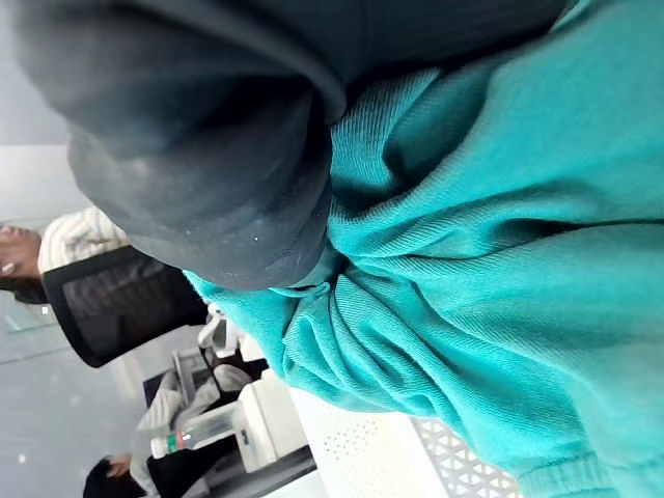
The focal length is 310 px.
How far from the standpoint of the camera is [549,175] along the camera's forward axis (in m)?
0.068

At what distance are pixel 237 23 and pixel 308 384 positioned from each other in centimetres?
11.1

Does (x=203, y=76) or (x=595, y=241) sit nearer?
(x=203, y=76)

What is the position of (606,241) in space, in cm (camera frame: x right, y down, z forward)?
(6.1, -0.4, 6.6)

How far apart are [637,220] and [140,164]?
97 mm

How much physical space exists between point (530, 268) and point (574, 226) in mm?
14

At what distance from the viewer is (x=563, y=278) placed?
0.070m

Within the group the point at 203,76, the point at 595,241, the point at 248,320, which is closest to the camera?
the point at 203,76

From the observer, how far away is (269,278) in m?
0.080

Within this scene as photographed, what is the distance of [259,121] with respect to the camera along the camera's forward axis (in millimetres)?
49

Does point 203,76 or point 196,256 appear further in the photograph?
point 196,256

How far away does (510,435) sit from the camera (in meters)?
0.089

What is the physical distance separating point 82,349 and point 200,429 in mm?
504

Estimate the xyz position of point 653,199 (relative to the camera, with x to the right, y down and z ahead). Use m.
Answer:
(0.069, -0.013, 0.064)

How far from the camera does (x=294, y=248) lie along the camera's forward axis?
74 mm

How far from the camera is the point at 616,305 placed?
6.8cm

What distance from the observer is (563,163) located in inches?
2.60

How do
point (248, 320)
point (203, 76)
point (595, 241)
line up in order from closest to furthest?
point (203, 76) → point (595, 241) → point (248, 320)

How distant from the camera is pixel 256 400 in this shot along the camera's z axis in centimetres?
66.6

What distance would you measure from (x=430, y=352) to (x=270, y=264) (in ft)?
0.175

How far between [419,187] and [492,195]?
0.055 feet

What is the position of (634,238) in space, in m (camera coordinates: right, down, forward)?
(0.065, -0.005, 0.065)

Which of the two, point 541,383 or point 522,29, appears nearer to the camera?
point 522,29
